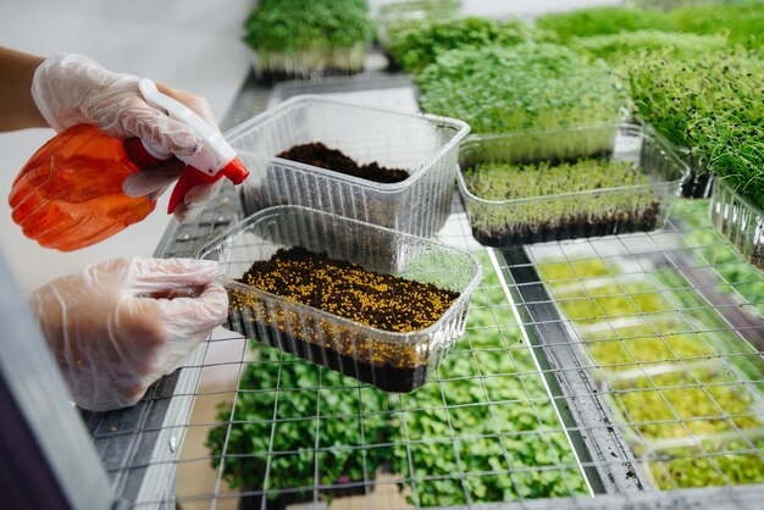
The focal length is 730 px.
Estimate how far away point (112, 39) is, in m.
0.689
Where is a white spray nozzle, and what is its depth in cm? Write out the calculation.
Location: (195, 122)
Opposite edges: (140, 79), (225, 165)
Span in the image = √((225 - 140)² + (165 - 79)²) = 121 px
Real span ≈ 8.1 cm
Depth = focal length × real span / span in the image = 730 × 8.1 / 121 = 48.9 cm
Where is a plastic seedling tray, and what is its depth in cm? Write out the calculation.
Location: (331, 328)
Opposite edges: (199, 250), (463, 328)
Span in the image = √((463 - 199)² + (328 - 250)²) = 275 px
Real span ≈ 18.5 cm
Depth = focal length × real span / span in the image = 730 × 18.5 / 275 = 49.1 cm
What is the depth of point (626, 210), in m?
0.583
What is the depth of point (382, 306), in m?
0.474
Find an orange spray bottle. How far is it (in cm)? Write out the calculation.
Location: (99, 175)
Opposite edges: (11, 214), (221, 138)
Span in the image = √((221 - 11)² + (214 - 138)²) = 223 px
Real span ≈ 15.9 cm
Depth = focal length × real span / span in the image = 730 × 15.9 / 223 = 52.0 cm
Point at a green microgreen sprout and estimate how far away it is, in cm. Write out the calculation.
Location: (520, 89)
Opposite edges: (418, 82), (625, 92)
Span in the image = √((625 - 418)² + (92 - 82)²) = 207 px
Real span ≈ 19.6 cm
Depth = focal length × real span / span in the image = 730 × 19.6 / 207 = 69.1 cm
